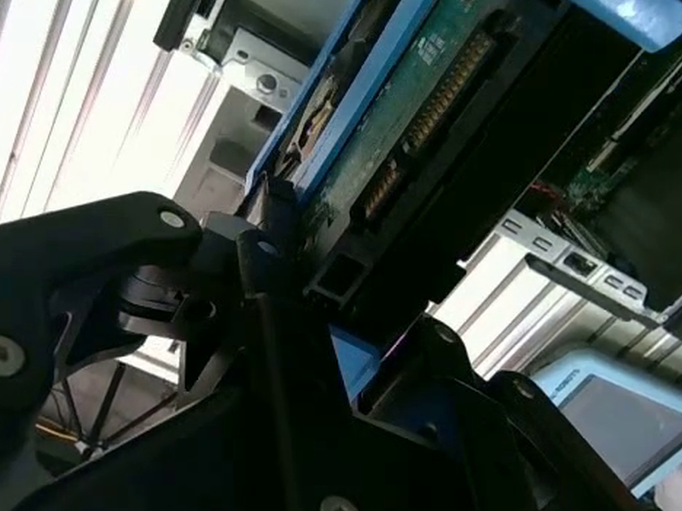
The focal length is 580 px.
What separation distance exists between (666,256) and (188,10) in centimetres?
34.0

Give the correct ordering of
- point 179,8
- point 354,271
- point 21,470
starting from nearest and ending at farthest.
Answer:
point 21,470 < point 354,271 < point 179,8

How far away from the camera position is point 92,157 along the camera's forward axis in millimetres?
472

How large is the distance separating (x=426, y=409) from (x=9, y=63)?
0.459m

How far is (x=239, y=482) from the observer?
69 mm

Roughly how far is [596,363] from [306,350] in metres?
0.548

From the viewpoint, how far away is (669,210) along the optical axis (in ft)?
1.410

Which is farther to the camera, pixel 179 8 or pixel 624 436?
pixel 624 436

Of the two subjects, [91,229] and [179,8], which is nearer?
[91,229]

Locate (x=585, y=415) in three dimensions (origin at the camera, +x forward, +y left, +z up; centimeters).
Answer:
(61.0, -24.9, -16.5)

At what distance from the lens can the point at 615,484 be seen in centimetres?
10.5

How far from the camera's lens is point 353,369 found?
0.402 ft

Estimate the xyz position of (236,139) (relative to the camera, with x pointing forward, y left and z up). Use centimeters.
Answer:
(46.7, 8.5, 9.4)

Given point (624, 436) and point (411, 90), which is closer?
point (411, 90)

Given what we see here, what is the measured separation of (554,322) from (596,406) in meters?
0.103

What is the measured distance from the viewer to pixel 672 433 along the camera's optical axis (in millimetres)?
638

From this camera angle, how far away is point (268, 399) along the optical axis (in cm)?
7.7

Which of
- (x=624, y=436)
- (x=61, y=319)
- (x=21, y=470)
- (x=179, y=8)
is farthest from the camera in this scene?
(x=624, y=436)

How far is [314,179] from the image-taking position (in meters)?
0.146

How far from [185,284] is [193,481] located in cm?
4.7

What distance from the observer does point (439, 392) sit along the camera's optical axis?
10.4 cm

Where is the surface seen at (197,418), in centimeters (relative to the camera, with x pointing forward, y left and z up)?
(7.5, 1.9, -2.2)

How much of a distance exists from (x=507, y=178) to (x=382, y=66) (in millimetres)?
46
